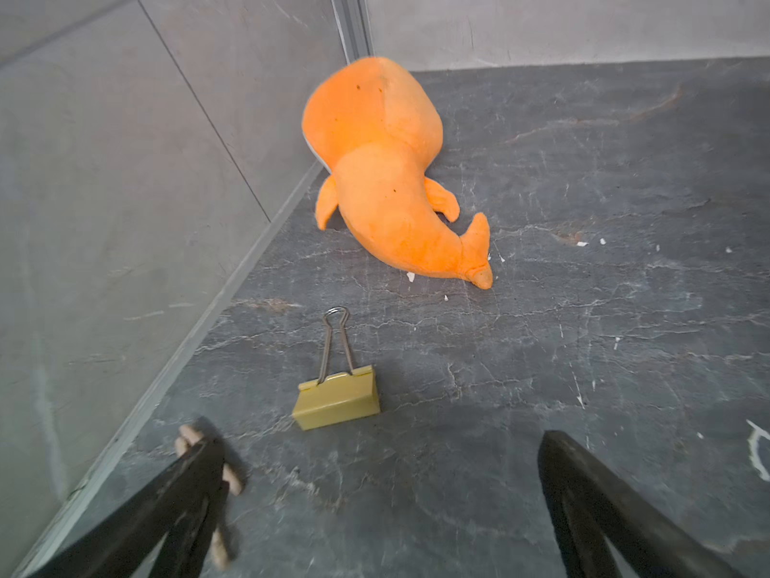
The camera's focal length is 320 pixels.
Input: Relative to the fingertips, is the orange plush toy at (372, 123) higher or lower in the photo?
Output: Higher.
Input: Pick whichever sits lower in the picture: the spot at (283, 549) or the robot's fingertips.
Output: The spot at (283, 549).
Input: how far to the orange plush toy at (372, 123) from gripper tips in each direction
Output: Left 0.8 cm, then up 7.4 cm, then forward 21.4 cm.
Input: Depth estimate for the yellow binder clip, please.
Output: 19.8 cm.
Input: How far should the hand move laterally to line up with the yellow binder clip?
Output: Left 2.8 cm.
